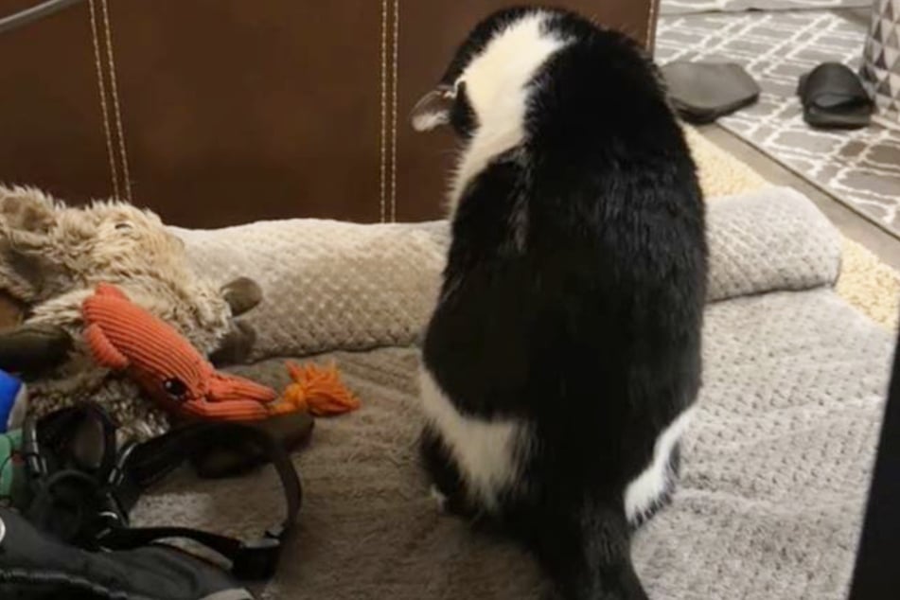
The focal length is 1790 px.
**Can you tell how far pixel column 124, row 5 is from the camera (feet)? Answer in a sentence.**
I'd say 6.2 ft.

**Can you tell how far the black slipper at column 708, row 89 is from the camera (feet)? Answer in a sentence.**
I'd say 9.2 ft.

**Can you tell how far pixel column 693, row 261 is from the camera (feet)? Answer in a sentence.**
I'd say 4.8 ft.

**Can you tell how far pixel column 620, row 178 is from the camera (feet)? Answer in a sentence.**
I'd say 4.7 ft.

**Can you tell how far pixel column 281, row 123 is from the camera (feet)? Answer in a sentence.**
I'd say 6.6 ft.

